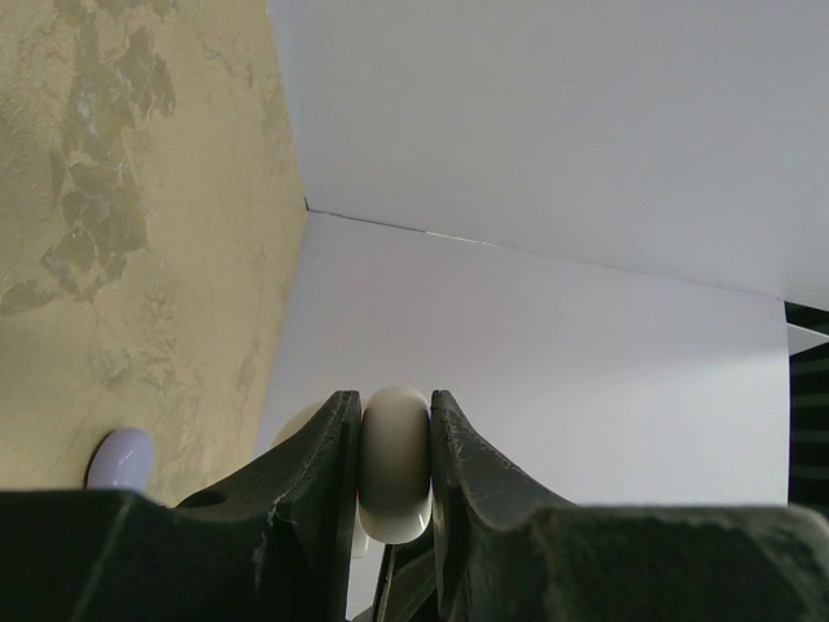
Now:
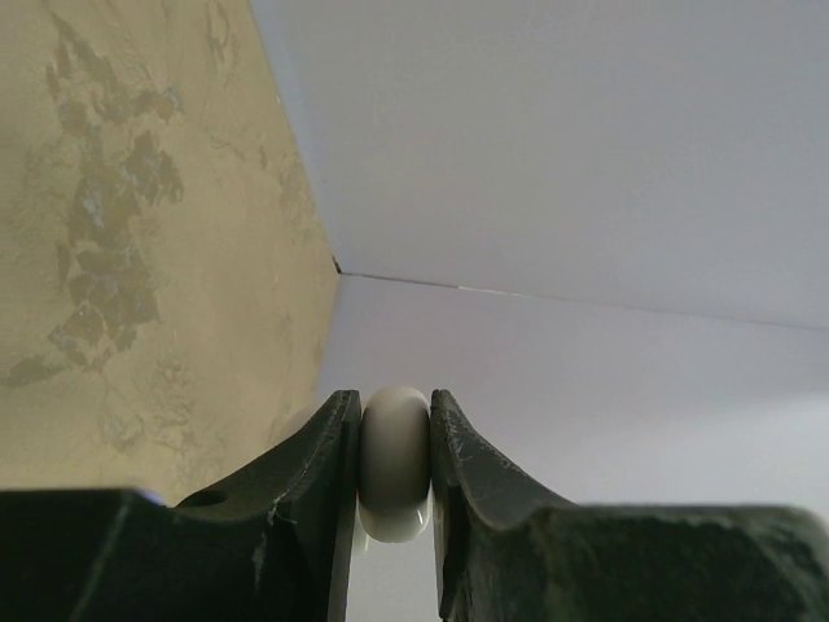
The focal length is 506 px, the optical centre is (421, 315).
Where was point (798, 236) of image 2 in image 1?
[764, 205]
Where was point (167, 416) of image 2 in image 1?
[152, 353]
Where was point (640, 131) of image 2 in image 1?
[640, 86]
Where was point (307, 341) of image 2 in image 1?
[277, 279]
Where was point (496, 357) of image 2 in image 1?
[464, 305]
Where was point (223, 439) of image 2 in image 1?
[200, 378]
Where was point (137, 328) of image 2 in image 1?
[127, 256]
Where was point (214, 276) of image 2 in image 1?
[199, 204]
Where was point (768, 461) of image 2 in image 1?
[705, 414]
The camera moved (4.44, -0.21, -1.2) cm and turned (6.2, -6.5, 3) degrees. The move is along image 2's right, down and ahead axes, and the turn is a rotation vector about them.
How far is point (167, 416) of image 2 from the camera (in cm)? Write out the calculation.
Match in image 1: (152, 353)
Lens distortion: small
Corrected for the turn = (152, 353) rotated by (-6.2, 6.5, -3) degrees = (222, 418)
Parallax in x = 222 - 167 = 55 px
Pixels from centre = 222 - 421 = -199 px
Depth = (focal length * move right - pixels from centre * move ahead) / parallax = (506 * 4.44 - (-199) * (-1.2)) / 55 = (2246.64 - 238.8) / 55 = 2007.84 / 55 = 36.5 cm
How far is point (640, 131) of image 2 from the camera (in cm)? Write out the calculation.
Match in image 1: (640, 86)
Lens distortion: small
Corrected for the turn = (640, 86) rotated by (-6.2, 6.5, -3) degrees = (689, 126)
Parallax in x = 689 - 640 = 49 px
Pixels from centre = 689 - 421 = 268 px
Depth = (focal length * move right - pixels from centre * move ahead) / parallax = (506 * 4.44 - 268 * (-1.2)) / 49 = (2246.64 - (-321.6)) / 49 = 2568.24 / 49 = 52.4 cm
